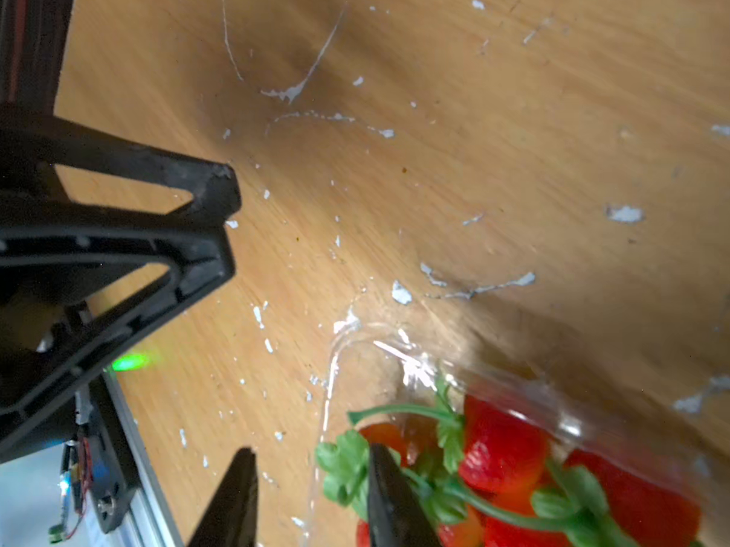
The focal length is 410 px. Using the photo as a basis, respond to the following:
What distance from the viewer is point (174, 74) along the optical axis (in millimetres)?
230

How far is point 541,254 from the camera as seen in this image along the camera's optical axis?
0.126 metres

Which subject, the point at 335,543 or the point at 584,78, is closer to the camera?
the point at 584,78

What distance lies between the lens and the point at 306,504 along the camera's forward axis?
18.9 cm

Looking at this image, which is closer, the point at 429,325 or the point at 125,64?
the point at 429,325

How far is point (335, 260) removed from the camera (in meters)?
0.168

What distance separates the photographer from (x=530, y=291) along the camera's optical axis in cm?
12.8

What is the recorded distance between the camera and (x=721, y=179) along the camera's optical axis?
4.12 inches

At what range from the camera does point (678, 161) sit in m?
0.108

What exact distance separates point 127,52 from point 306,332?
0.249 meters

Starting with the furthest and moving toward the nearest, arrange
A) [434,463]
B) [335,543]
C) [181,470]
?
[181,470]
[335,543]
[434,463]

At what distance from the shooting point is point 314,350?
0.179 m

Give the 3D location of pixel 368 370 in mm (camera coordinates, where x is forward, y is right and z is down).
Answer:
(163, 0, 34)

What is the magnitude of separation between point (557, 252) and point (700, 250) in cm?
2.8

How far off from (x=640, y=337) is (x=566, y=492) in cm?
4.0

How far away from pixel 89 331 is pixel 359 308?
96mm

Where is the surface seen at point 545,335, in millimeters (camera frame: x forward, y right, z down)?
(127, 49, 16)

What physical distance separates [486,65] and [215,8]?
6.26 inches

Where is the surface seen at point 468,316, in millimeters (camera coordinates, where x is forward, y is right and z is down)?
(139, 31, 12)

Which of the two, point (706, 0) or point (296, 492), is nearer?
point (706, 0)

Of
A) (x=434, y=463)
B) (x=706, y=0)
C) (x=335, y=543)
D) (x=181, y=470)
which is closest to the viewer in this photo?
(x=706, y=0)

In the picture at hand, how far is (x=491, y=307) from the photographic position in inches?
5.31

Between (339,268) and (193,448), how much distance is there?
0.157 meters
